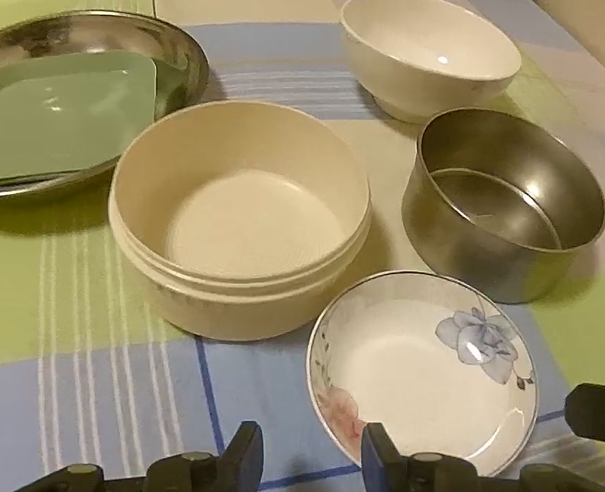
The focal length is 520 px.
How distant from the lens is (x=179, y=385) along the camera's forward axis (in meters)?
0.220

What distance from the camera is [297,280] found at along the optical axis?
20.3 centimetres

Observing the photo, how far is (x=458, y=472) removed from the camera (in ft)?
0.300

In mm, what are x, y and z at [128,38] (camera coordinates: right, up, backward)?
(-131, 161, -359)

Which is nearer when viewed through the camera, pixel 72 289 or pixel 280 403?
pixel 280 403

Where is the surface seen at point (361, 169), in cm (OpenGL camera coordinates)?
(2.7, 3.6, -23.9)

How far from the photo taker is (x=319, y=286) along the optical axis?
0.698 ft

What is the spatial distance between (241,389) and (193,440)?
0.104 ft

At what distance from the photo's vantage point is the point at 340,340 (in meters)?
0.225

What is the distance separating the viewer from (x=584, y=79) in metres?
0.462

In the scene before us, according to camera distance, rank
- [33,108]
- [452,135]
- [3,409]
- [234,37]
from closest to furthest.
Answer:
[3,409]
[452,135]
[33,108]
[234,37]

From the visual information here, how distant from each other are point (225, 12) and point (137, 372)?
34.8 centimetres

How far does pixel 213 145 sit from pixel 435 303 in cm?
14.2

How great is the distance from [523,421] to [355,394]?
0.247ft

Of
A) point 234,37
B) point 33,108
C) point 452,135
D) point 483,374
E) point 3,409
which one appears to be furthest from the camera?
point 234,37

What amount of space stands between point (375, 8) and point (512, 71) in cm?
11.3

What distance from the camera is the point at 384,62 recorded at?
0.297 meters

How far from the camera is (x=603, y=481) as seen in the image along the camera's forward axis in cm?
20.3

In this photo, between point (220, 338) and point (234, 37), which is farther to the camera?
point (234, 37)

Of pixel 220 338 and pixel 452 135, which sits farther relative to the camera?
pixel 452 135

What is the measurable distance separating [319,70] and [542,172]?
184 millimetres

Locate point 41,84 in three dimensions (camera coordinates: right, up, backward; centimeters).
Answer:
(-19.5, 12.6, -34.5)

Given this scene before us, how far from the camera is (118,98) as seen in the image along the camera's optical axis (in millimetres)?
338
